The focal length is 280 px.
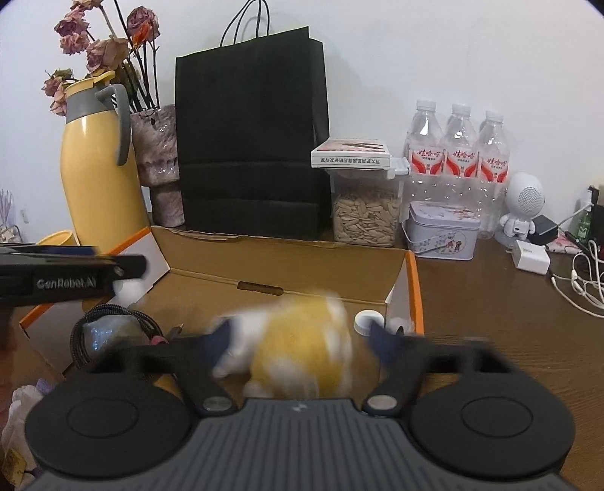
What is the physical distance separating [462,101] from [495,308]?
0.35 metres

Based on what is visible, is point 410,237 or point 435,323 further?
point 410,237

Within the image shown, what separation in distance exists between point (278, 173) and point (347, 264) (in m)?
0.20

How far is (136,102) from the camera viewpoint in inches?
16.61

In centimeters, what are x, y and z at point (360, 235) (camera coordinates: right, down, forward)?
(9.0, -2.6, 42.0)

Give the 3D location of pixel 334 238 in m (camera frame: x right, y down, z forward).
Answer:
(0.053, -0.022, 0.445)

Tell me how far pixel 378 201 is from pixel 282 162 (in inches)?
6.00

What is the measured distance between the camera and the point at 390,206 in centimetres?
38.7

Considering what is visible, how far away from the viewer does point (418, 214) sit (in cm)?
37.4

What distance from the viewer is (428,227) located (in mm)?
367

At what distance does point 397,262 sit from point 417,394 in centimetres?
21.8

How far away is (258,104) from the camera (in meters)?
0.37

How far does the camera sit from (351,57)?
39.6 centimetres

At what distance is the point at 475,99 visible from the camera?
0.37 metres

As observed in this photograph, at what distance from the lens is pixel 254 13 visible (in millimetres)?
387

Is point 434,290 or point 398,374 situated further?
point 434,290

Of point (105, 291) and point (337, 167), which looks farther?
point (337, 167)

